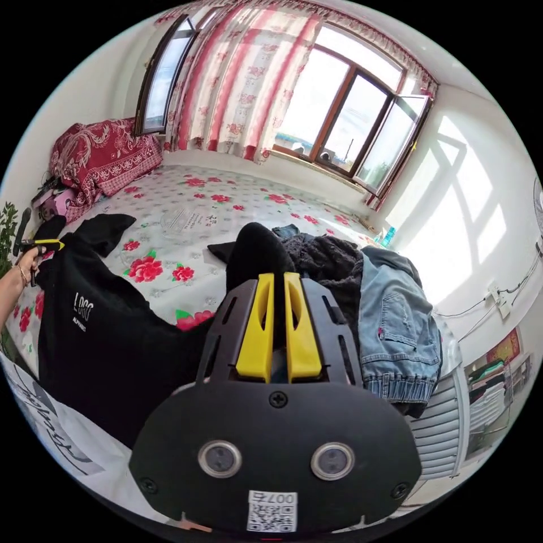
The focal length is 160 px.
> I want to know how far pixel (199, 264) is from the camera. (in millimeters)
642
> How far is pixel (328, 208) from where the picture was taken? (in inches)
71.8
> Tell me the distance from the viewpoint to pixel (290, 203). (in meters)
1.455
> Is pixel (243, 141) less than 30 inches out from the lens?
nope
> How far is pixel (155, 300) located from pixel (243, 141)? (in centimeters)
165.1
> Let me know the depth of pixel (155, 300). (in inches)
18.4
